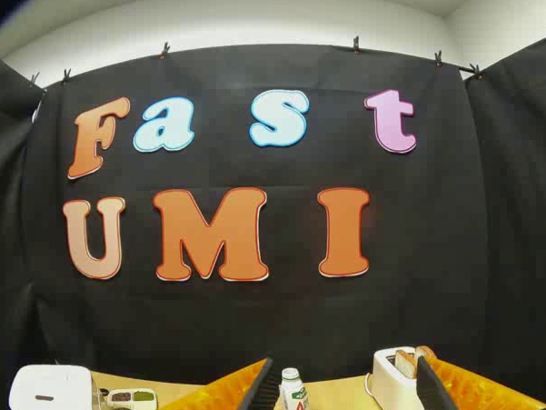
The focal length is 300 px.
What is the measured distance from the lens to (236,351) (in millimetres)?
828

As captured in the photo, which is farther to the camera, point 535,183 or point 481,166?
point 481,166

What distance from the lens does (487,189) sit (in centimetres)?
87.2

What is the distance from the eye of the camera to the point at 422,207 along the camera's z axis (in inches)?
35.61

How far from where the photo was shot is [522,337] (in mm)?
565

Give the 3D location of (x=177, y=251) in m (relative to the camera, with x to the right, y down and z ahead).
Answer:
(-0.304, 0.154, 0.869)

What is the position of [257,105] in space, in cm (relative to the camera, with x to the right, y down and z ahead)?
(-6.6, -37.9, 93.2)

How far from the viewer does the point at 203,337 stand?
83.9cm

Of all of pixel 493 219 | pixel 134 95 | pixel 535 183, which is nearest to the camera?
pixel 535 183

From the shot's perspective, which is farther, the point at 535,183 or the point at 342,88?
the point at 342,88

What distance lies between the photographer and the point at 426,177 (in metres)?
0.923

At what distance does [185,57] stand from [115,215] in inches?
27.61

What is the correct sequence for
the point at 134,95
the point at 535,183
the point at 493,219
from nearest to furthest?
1. the point at 535,183
2. the point at 493,219
3. the point at 134,95

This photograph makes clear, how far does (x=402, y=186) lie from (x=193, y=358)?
97.6cm

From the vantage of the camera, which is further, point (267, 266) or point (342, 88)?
point (342, 88)

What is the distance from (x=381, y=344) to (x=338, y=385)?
0.818 ft

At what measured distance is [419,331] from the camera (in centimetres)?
82.3

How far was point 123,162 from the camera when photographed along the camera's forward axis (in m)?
0.918

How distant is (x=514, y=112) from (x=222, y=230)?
1119 millimetres

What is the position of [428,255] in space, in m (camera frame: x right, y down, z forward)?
(0.521, 0.188, 0.869)

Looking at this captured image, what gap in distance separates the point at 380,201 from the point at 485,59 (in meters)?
1.396

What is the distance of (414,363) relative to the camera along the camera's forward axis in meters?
0.445

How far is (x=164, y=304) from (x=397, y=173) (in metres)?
0.922
